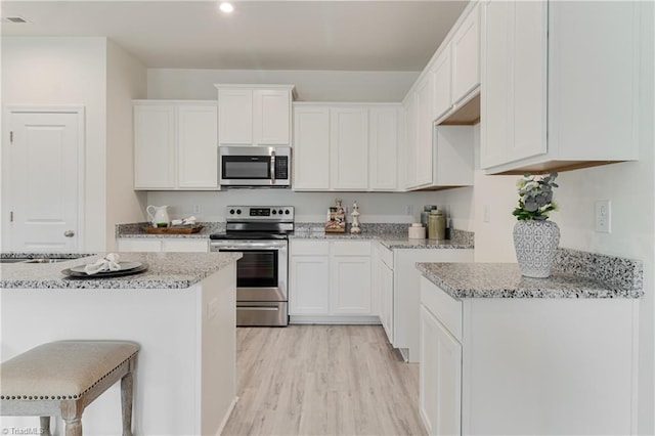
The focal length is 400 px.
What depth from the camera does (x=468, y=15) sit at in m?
2.18

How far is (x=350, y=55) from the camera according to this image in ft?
13.2

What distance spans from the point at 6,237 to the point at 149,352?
3010mm

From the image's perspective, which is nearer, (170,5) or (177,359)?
(177,359)

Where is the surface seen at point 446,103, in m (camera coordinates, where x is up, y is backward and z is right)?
(0.75, -2.63, 0.79)

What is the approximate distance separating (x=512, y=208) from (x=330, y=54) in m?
2.50

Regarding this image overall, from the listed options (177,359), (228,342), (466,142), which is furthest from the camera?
(466,142)

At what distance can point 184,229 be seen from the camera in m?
4.07

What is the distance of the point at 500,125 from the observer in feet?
5.54

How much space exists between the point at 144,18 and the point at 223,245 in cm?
207

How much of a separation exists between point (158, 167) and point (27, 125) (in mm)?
1163

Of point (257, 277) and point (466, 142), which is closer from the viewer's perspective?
point (466, 142)

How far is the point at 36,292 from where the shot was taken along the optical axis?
170 cm

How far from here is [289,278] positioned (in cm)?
396

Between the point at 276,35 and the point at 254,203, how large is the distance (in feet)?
5.88

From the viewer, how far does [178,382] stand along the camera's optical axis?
1.72 metres

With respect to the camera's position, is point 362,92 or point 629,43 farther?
point 362,92

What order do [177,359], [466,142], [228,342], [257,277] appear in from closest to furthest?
[177,359] < [228,342] < [466,142] < [257,277]

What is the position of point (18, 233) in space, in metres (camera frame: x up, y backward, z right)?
(-0.15, -3.71, -2.88)

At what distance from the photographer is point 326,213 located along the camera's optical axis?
14.9ft

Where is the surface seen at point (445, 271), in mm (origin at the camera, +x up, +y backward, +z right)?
(-240, -1778, 528)

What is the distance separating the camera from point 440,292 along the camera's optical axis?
1.67m

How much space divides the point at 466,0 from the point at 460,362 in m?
2.58
